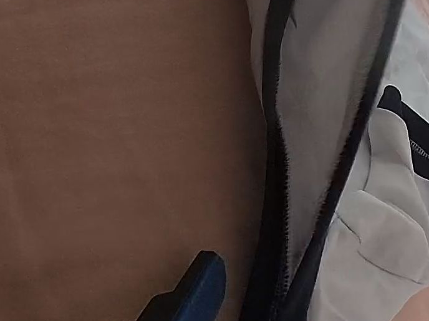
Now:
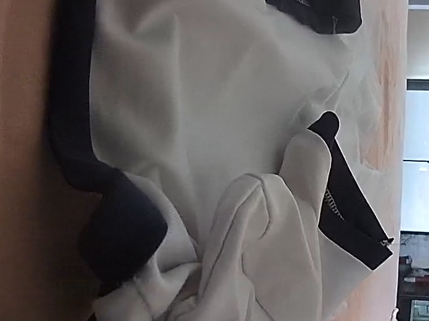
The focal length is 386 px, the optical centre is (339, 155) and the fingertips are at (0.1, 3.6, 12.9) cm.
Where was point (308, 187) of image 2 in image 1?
[396, 151]
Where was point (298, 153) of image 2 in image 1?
[378, 130]
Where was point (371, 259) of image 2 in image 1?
out of view
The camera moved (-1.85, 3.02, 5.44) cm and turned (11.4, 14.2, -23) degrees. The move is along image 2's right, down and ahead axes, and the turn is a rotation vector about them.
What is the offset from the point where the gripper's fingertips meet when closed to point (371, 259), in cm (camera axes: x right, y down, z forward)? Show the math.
Match in image 1: out of view, so can't triangulate
Estimated depth ≈ 18.1 cm
Right of the camera ≈ 1.6 cm
Down from the camera ≈ 5.0 cm
Offset = (right, down, depth) − fingertips = (1.6, 5.0, 18.1) − (0.1, 3.6, 12.9) = (1.5, 1.4, 5.2) cm
Would the fingertips close on that exact spot? no
